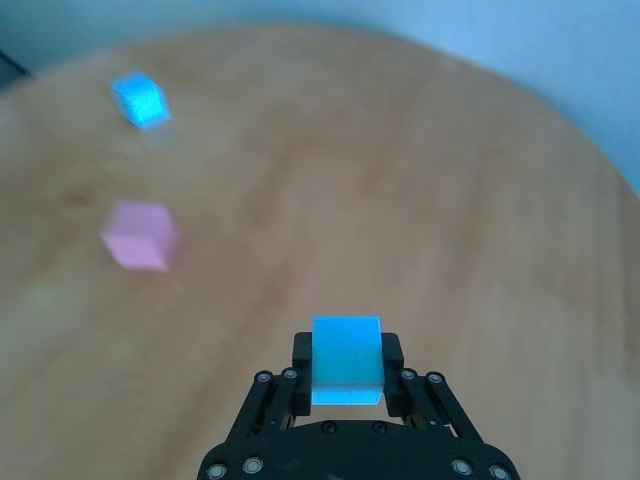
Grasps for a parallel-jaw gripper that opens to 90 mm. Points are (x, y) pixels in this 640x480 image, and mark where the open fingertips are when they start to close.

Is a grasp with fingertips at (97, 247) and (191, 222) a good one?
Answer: Yes

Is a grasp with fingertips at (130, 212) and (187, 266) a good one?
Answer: Yes

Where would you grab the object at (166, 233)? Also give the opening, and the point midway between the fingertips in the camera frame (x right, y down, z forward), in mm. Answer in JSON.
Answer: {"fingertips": [[101, 269], [180, 217]], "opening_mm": 60, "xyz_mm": [-119, 0, 264]}

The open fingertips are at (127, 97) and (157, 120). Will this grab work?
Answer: Yes

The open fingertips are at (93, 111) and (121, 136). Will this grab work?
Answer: No

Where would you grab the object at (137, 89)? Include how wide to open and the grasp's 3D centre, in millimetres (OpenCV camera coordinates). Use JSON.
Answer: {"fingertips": [[112, 100], [171, 120]], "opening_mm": 70, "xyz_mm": [-165, -122, 361]}

